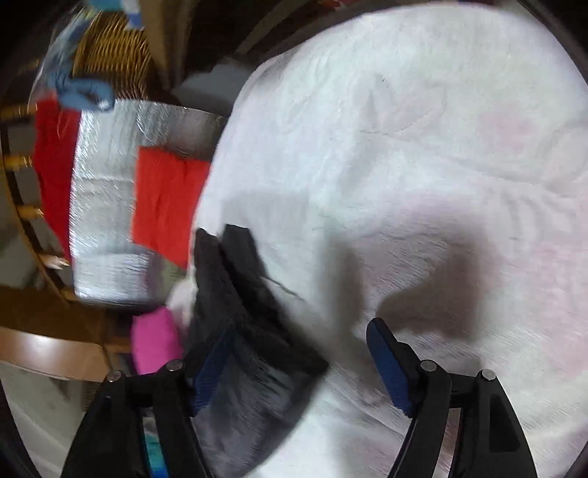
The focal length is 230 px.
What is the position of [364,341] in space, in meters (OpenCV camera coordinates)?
(0.049, 0.061, 0.152)

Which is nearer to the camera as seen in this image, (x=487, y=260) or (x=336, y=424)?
(x=487, y=260)

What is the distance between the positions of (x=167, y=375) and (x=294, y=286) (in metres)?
0.17

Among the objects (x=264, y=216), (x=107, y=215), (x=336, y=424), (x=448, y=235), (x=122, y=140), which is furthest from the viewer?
(x=107, y=215)

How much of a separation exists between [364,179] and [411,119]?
6.3cm

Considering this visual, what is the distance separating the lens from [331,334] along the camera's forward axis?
0.588ft

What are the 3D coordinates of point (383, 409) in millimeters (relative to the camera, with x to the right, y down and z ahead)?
(61, 108, 125)

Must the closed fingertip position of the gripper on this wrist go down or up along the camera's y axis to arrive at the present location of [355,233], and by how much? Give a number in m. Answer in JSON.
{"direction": "up", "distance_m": 0.055}

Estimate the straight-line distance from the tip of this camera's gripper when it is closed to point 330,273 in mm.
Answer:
70

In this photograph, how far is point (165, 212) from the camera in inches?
27.53

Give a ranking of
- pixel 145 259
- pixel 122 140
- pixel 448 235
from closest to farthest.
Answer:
pixel 448 235 < pixel 122 140 < pixel 145 259

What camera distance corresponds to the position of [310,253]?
0.706 feet

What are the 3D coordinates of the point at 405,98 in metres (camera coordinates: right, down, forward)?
(0.084, -0.123, 0.128)

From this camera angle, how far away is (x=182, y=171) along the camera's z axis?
654 millimetres

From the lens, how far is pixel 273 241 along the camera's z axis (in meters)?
0.27

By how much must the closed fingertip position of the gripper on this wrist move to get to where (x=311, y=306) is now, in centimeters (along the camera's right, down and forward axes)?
(1.2, 0.9, 7.6)

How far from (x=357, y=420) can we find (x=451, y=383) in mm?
113

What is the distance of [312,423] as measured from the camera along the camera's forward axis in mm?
175

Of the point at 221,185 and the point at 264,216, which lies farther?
the point at 221,185

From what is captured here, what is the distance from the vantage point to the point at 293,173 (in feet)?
0.81

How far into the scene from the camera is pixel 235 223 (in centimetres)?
37.5

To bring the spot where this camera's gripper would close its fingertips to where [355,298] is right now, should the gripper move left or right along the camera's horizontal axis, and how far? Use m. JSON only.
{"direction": "right", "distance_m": 0.043}

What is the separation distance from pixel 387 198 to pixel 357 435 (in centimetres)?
18.7

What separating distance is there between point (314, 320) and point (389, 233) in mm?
102

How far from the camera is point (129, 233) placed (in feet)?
2.58

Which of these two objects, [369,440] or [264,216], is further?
[264,216]

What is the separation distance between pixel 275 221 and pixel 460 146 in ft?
0.71
